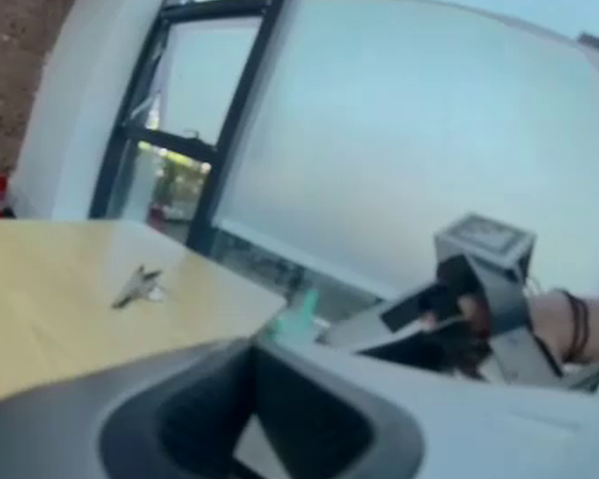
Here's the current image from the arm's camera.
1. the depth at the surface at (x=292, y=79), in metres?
1.141 m
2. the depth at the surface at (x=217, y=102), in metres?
1.354 m
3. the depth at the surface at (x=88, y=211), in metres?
1.500 m
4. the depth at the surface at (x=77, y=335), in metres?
0.299 m
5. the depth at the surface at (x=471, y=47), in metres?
0.892 m
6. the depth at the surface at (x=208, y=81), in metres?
1.362 m
